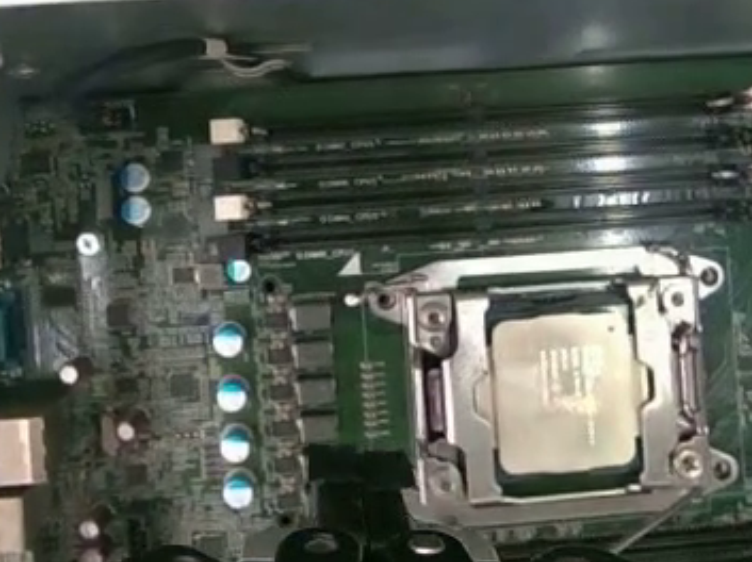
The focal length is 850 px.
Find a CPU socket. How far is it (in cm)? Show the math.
Location: (557, 360)
Opposite edges: (412, 397), (701, 377)
Size in the image = √((701 − 412)² + (397 − 377)²) = 290 px
Actual size ≈ 8.3 cm
Distance = focal length × actual size / size in the image = 850 × 8.3 / 290 = 24.3 cm
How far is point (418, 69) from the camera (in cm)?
23.9
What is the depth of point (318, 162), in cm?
24.1
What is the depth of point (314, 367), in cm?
23.8
